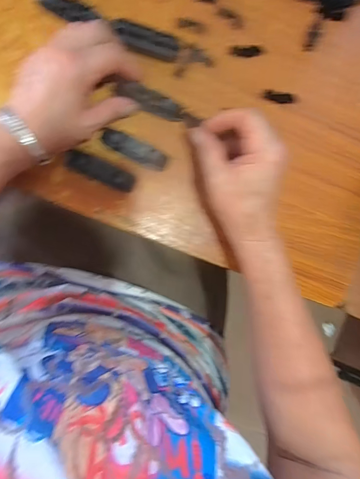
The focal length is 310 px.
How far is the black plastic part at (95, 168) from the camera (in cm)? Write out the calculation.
Opposite edges: (64, 156), (134, 185)
True size ≈ 7.6 cm
Apparent size = √((134 - 64)² + (185 - 156)²) = 76 px
Depth = focal length × true size / apparent size = 310 × 7.6 / 76 = 31.0 cm
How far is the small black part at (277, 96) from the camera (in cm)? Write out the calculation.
Opposite edges: (262, 94), (295, 100)
True size ≈ 3.5 cm
Apparent size = √((295 - 262)² + (100 - 94)²) = 34 px
Depth = focal length × true size / apparent size = 310 × 3.5 / 34 = 31.9 cm
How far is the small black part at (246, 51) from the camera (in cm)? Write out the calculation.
Opposite edges: (229, 52), (263, 50)
True size ≈ 3.6 cm
Apparent size = √((263 - 229)² + (52 - 50)²) = 34 px
Depth = focal length × true size / apparent size = 310 × 3.6 / 34 = 32.8 cm
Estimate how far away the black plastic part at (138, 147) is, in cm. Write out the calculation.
Opposite edges: (101, 134), (166, 165)
True size ≈ 7.2 cm
Apparent size = √((166 - 101)² + (165 - 134)²) = 72 px
Depth = focal length × true size / apparent size = 310 × 7.2 / 72 = 31.0 cm
